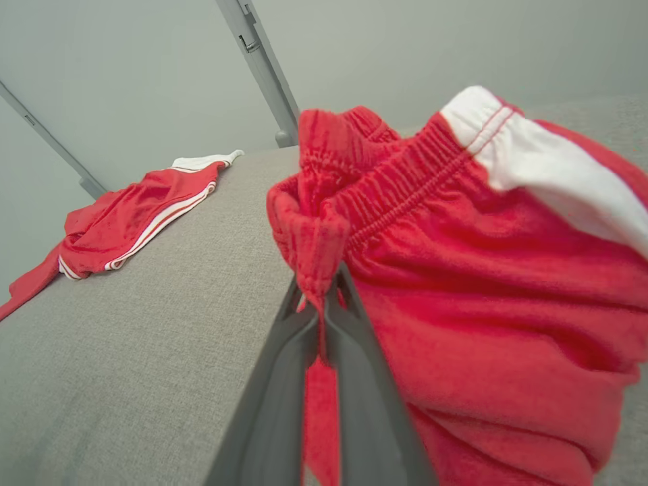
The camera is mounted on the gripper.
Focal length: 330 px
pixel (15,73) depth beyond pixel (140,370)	65.2 cm
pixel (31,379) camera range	31.0 cm
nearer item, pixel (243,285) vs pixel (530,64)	pixel (243,285)
